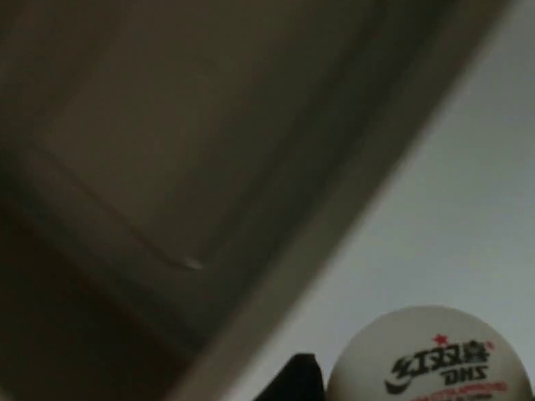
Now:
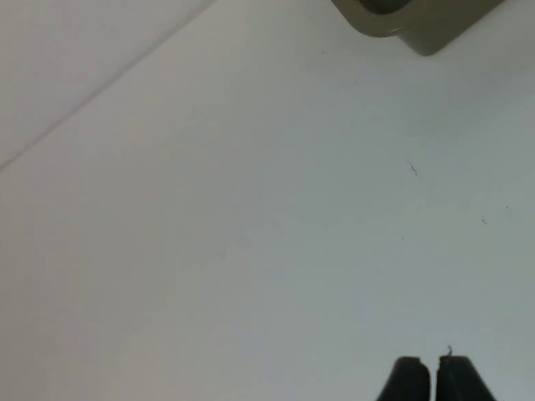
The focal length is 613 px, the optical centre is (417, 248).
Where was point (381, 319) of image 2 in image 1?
out of view
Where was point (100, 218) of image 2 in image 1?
out of view
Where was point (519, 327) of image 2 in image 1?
out of view
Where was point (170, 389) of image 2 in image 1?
out of view
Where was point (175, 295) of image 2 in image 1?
out of view
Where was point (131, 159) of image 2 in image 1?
out of view
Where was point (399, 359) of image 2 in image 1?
on the gripper
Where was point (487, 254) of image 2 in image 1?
out of view
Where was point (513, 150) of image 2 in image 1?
out of view
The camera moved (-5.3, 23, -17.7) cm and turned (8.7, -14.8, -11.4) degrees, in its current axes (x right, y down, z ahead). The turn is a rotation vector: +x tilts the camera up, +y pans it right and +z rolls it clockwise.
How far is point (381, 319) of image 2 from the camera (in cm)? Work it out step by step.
Same point in image 1: out of view, so can't triangulate
Depth ≈ 42.9 cm
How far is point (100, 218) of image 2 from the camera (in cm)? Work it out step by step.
Same point in image 1: out of view, so can't triangulate
Depth ≈ 52.4 cm
